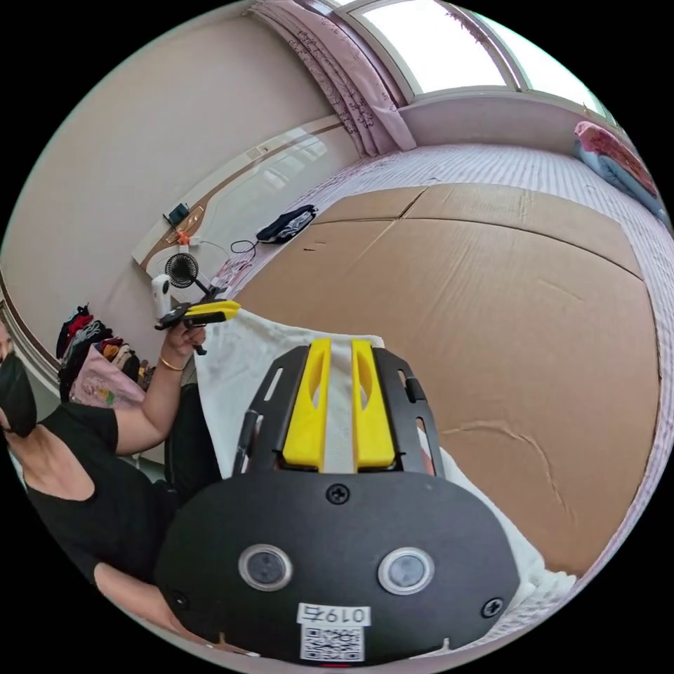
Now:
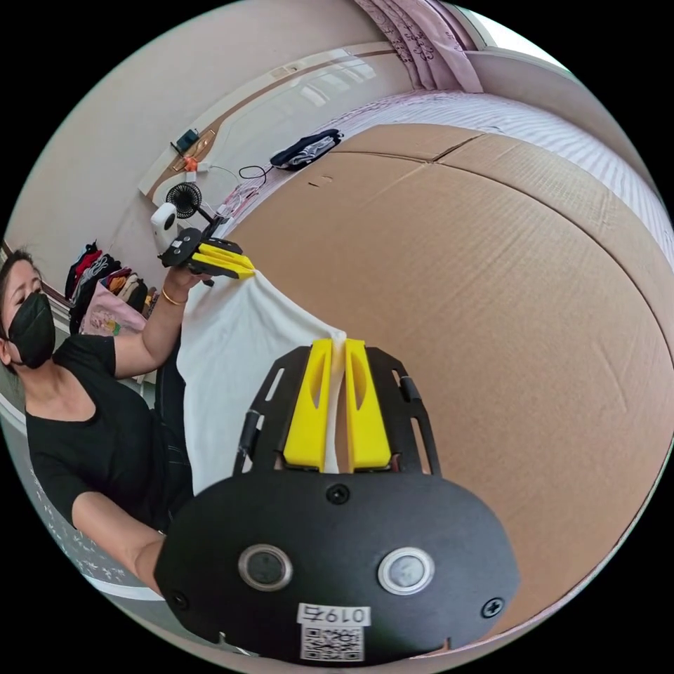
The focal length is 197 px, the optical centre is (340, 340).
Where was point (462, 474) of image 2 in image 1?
[497, 380]
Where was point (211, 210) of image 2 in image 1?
[207, 282]
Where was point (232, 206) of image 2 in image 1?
[226, 278]
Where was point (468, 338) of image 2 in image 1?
[459, 308]
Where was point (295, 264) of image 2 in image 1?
[317, 304]
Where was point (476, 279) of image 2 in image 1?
[451, 279]
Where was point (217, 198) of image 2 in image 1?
[209, 271]
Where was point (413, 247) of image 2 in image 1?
[405, 273]
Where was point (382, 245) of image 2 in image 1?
[384, 277]
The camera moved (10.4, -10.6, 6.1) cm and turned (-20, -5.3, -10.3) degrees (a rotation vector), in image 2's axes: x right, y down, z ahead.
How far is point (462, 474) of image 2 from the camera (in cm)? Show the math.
Same point in image 1: (497, 380)
Lens distortion: too large to triangulate
Depth ≈ 13.8 cm
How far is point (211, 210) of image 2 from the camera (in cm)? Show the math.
Same point in image 1: (207, 282)
Lens distortion: too large to triangulate
Depth ≈ 97.2 cm
